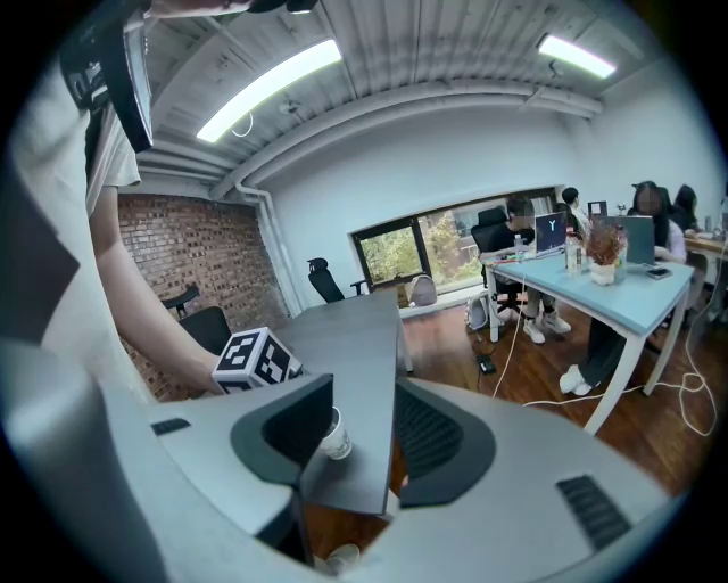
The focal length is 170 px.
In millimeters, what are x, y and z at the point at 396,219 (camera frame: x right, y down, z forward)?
(372, -880, 1967)

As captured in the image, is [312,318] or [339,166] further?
[339,166]

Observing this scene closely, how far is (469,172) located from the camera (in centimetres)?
164.4

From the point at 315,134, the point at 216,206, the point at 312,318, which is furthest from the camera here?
the point at 216,206

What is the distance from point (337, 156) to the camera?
1.800 metres

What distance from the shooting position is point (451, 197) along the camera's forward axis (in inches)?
70.15

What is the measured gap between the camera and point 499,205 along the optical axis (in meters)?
1.783

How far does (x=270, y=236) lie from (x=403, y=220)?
5.720 ft

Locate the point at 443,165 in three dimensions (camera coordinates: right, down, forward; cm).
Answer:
(92.1, -150.3, 167.4)

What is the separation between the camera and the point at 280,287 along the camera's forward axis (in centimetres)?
246.2

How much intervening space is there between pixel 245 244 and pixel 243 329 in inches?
43.54

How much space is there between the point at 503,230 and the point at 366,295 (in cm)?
123.5

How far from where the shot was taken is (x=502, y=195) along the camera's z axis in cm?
171.6

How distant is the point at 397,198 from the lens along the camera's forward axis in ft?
6.156

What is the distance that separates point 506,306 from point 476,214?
4.090 ft

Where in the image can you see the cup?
[334, 437]

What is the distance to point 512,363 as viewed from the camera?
944 mm
